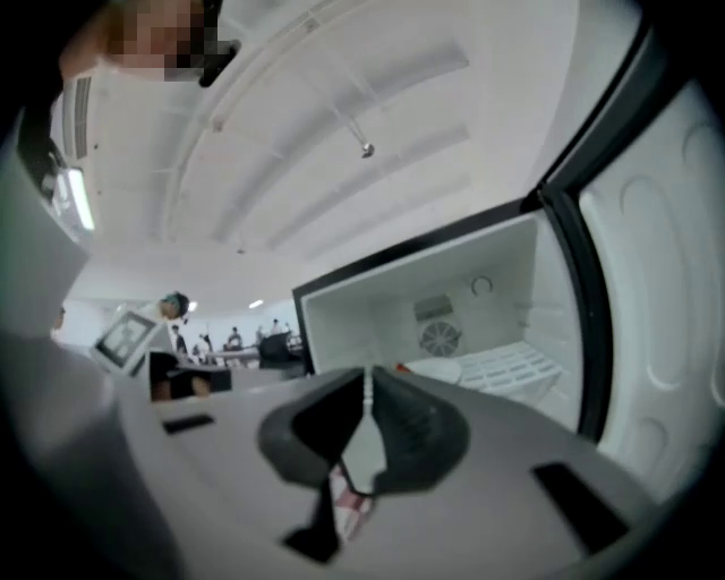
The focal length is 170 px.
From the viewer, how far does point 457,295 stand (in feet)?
1.148

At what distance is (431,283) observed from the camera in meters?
0.371

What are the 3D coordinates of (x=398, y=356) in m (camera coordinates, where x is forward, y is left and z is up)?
(0.404, -0.080, -0.172)

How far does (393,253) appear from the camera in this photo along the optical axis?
0.691 ft

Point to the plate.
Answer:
[436,370]

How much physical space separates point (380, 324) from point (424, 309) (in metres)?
0.119

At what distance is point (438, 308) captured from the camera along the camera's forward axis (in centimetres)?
36.7

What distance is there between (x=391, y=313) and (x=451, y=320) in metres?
0.143

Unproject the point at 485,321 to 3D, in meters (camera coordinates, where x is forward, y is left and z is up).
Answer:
(0.318, -0.255, -0.073)

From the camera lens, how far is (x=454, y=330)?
345 millimetres

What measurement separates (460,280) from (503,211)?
8.43 inches

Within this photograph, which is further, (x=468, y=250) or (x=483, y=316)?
(x=483, y=316)

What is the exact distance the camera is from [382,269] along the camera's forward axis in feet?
0.714

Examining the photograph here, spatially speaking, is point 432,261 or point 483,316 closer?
point 432,261

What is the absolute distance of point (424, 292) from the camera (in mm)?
384

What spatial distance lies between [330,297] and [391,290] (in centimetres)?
12.7

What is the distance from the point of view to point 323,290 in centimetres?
26.1
